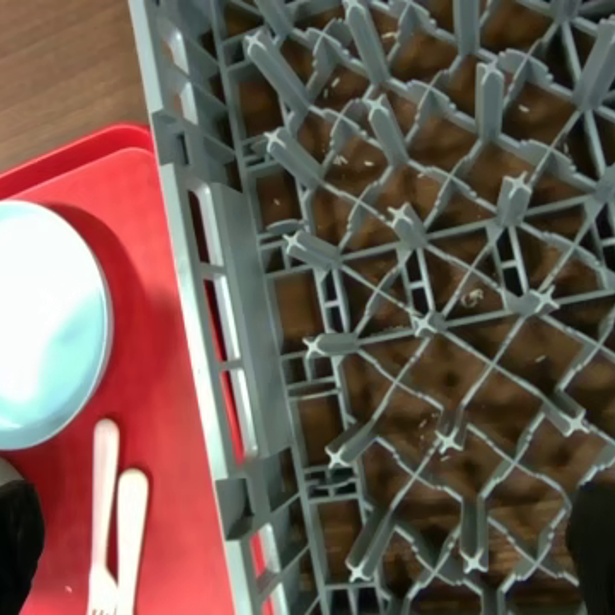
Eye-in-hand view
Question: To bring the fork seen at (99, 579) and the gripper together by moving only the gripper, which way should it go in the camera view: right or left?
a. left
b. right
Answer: a.

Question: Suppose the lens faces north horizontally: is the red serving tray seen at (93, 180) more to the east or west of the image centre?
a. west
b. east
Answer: a.

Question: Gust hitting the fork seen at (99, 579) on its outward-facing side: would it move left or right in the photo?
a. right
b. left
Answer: a.

